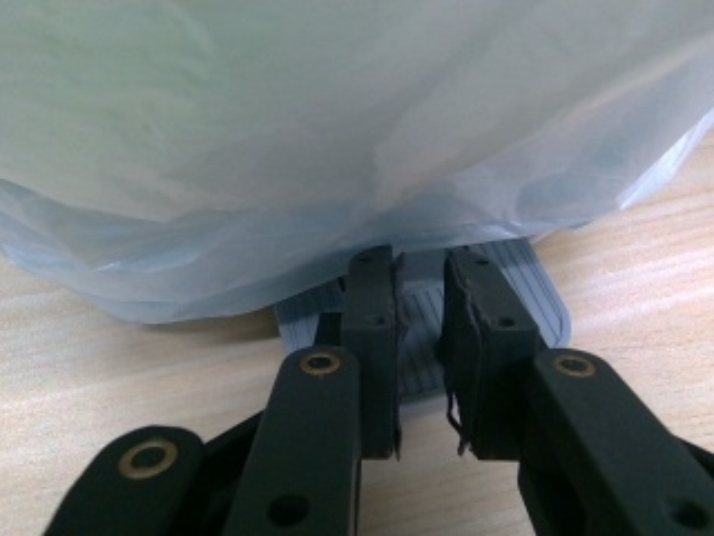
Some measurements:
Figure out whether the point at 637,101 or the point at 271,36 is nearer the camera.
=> the point at 271,36
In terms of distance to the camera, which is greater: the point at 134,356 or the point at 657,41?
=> the point at 134,356
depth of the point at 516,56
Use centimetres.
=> 6.3 centimetres
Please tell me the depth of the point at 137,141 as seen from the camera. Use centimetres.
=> 6.4 centimetres
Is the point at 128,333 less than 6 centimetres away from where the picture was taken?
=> no
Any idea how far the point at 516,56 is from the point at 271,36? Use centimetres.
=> 3.2 centimetres
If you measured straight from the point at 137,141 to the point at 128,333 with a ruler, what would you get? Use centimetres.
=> 8.2 centimetres
